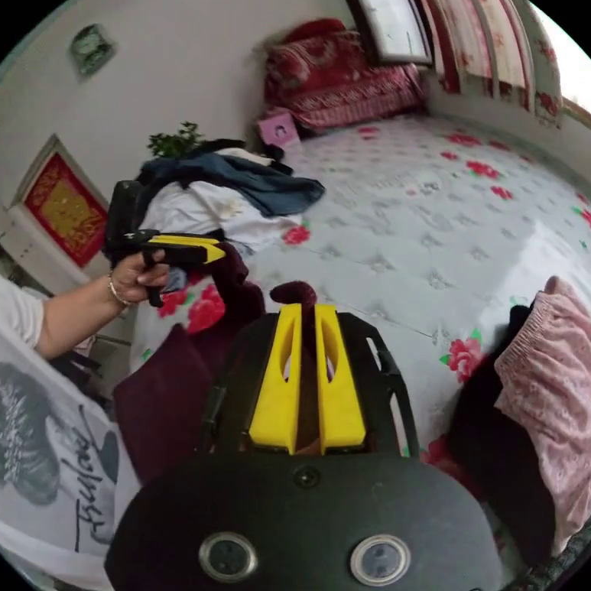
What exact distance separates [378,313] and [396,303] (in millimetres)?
38

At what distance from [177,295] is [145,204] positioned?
375 mm

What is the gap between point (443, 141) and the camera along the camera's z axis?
74.5 centimetres

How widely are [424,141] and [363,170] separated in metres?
0.467

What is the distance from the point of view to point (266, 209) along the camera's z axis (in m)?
0.567

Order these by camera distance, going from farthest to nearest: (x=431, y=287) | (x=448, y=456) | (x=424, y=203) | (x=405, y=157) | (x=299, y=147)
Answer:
1. (x=299, y=147)
2. (x=405, y=157)
3. (x=424, y=203)
4. (x=431, y=287)
5. (x=448, y=456)

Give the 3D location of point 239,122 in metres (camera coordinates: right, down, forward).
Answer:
(-0.432, -1.344, 1.334)

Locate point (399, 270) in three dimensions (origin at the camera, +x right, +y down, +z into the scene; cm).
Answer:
(21.2, -5.4, 40.7)

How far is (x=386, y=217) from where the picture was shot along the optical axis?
0.514m

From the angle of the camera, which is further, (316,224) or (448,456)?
(316,224)

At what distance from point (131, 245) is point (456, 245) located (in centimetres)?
59.8

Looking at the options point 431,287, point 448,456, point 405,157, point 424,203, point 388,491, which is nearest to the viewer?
point 388,491

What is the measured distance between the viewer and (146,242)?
0.224m

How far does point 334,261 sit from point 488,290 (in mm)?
332

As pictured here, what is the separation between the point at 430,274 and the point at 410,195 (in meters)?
0.314

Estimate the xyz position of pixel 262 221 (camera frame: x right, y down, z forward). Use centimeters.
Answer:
(-8.8, -19.8, 55.2)

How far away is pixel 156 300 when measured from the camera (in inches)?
10.39

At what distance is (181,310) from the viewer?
539 mm

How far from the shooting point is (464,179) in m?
0.534

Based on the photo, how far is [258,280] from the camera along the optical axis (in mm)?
512

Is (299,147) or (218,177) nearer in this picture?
(218,177)

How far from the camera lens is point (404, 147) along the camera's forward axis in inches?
30.38

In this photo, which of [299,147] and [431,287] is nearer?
[431,287]
